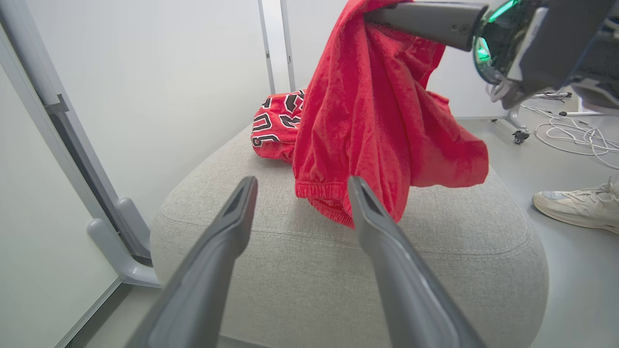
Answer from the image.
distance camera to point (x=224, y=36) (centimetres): 94.9
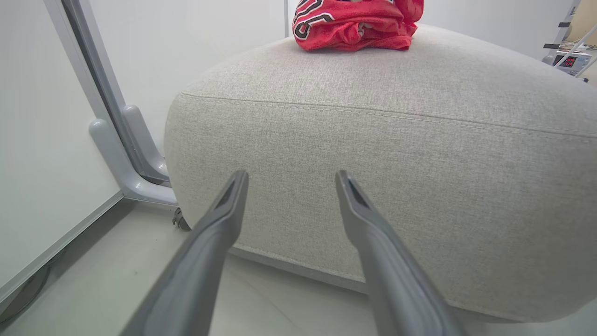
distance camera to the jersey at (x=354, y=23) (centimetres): 26.1
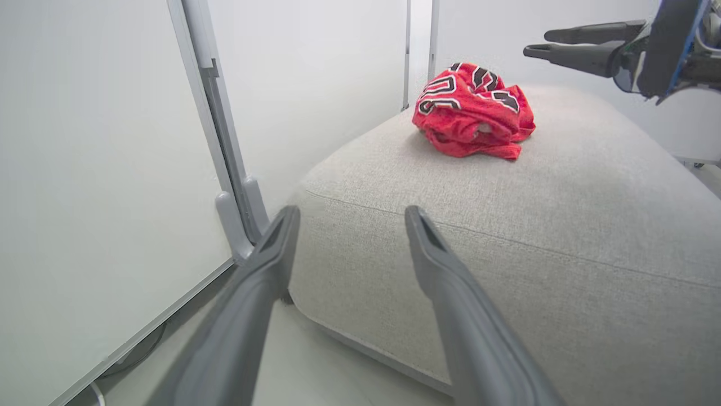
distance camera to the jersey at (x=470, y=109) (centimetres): 33.0
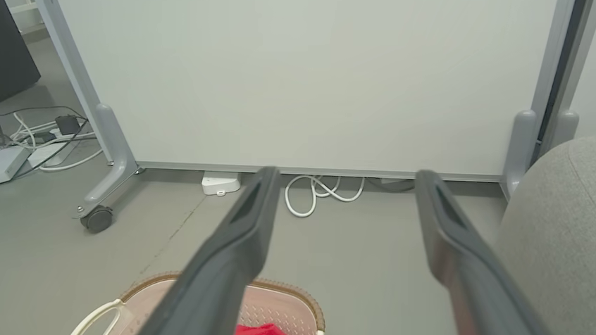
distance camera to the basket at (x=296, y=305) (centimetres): 46.8
